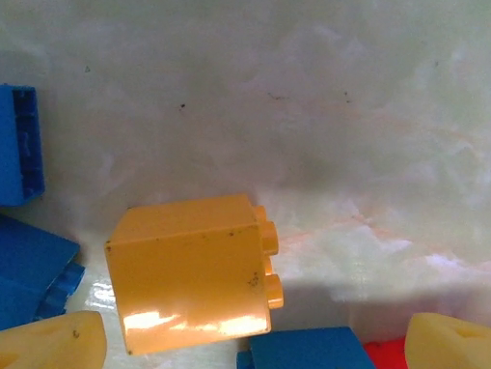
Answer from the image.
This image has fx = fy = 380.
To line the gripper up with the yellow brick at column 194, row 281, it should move 1.5 centimeters to the left and 0.5 centimeters up.
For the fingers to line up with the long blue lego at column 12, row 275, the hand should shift 5.9 centimeters to the left.
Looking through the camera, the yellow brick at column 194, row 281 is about 9.6 centimeters away.
